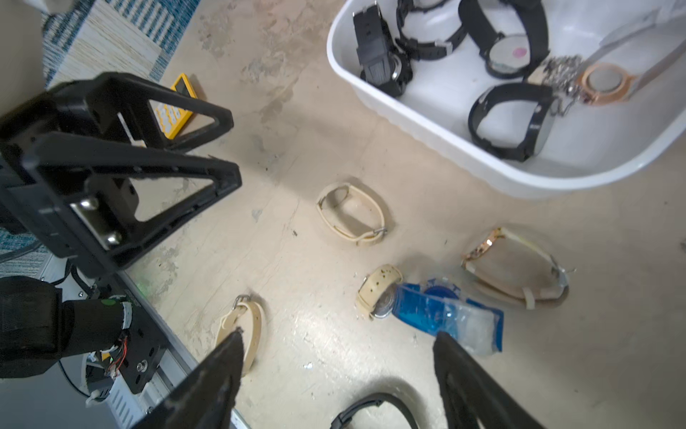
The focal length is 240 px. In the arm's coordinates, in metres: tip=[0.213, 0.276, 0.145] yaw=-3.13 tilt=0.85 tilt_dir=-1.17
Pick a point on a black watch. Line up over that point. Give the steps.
Black watch: pixel (513, 54)
Going straight down, the gripper lands at: (400, 320)
Offset right in the picture ≈ 0.118 m
Offset up in the picture ≈ 0.217 m
Picture right, in the arm's axes = (cos(yaw), sin(yaw)) = (cos(-3.13), sin(-3.13)) = (-1.000, -0.012)
Picture up, in the arm's axes = (-sin(yaw), cos(yaw)) = (0.012, -1.000)
Move = offset right × picture right + offset up × picture up = 0.118 × (-1.000, -0.012) + 0.217 × (0.012, -1.000) = (-0.115, -0.218) m
New position = tip + move = (0.213, 0.276) + (-0.115, -0.218) = (0.098, 0.058) m
Distance to move = √((-0.115)² + (-0.218)²) = 0.246 m
Lined up already (within 0.02 m)? 0.246 ≥ 0.02, so no
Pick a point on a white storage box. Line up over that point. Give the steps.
White storage box: pixel (604, 142)
Going straight down, the gripper lands at: (400, 320)
Offset right in the picture ≈ 0.160 m
Offset up in the picture ≈ 0.124 m
Picture right, in the arm's axes = (cos(yaw), sin(yaw)) = (cos(-3.13), sin(-3.13)) = (-1.000, -0.012)
Picture up, in the arm's axes = (-sin(yaw), cos(yaw)) = (0.012, -1.000)
Move = offset right × picture right + offset up × picture up = 0.160 × (-1.000, -0.012) + 0.124 × (0.012, -1.000) = (-0.159, -0.126) m
New position = tip + move = (0.213, 0.276) + (-0.159, -0.126) = (0.054, 0.150) m
Distance to move = √((-0.159)² + (-0.126)²) = 0.203 m
Lined up already (within 0.02 m)? 0.203 ≥ 0.02, so no
